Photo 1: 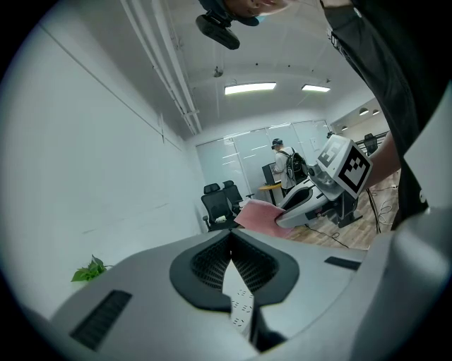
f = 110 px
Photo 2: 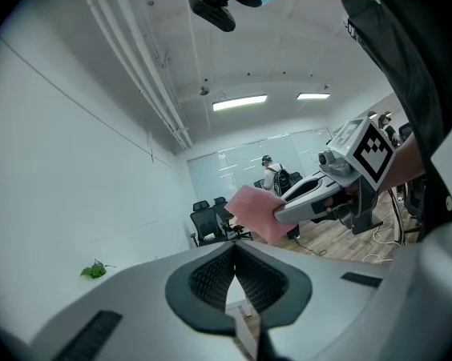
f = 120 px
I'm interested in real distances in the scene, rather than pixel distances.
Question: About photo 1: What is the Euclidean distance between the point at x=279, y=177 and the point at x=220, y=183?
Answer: 1.5 m

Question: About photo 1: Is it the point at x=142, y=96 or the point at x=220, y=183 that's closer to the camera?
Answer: The point at x=142, y=96

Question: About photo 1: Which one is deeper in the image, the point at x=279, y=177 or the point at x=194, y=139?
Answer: The point at x=194, y=139

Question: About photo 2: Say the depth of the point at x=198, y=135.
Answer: 3.3 m

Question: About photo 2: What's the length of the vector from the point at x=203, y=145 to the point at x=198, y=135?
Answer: 0.4 m

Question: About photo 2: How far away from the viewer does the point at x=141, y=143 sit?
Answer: 1.6 m

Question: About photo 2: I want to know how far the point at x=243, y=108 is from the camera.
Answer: 3.3 m

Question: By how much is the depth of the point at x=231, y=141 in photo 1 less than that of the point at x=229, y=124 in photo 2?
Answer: 0.5 m

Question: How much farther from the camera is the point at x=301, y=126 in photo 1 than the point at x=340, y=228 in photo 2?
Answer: 1.6 m

